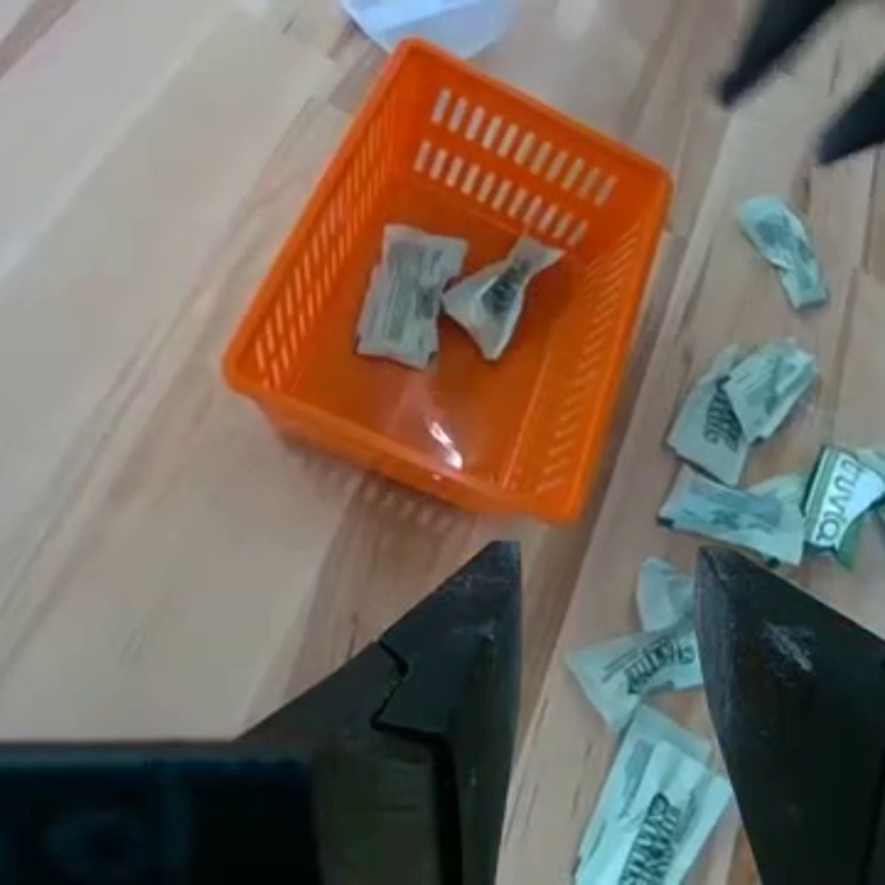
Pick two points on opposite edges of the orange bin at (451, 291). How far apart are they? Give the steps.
Real span ≈ 11.3 cm
Edges: (303, 209), (624, 370)
Span in the image = sqrt((624 - 303)^2 + (370 - 209)^2) = 359 px
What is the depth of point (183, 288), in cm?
28.0
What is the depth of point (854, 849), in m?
0.06
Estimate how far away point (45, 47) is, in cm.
29.0
